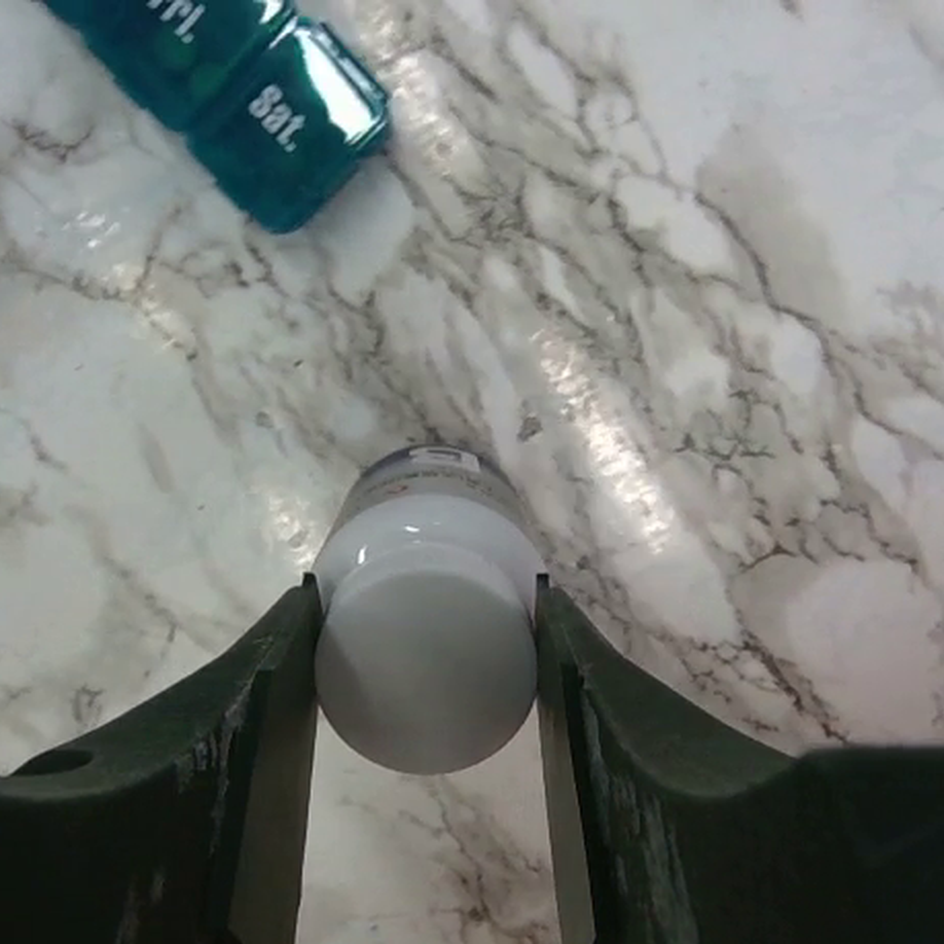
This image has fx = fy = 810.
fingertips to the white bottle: 1.8 centimeters
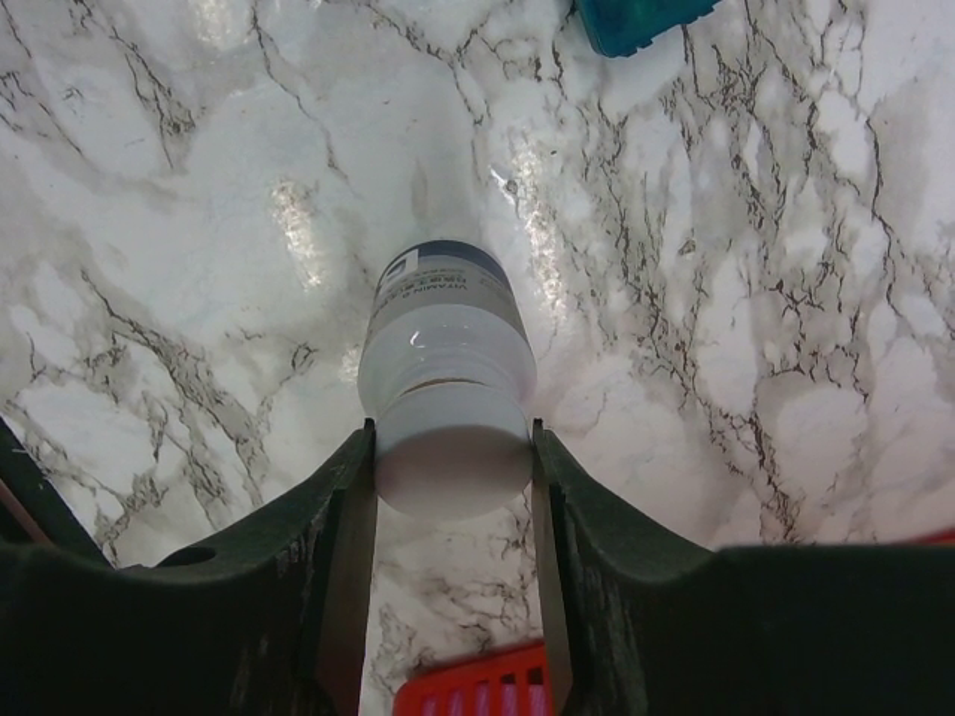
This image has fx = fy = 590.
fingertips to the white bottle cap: 2.0 centimeters
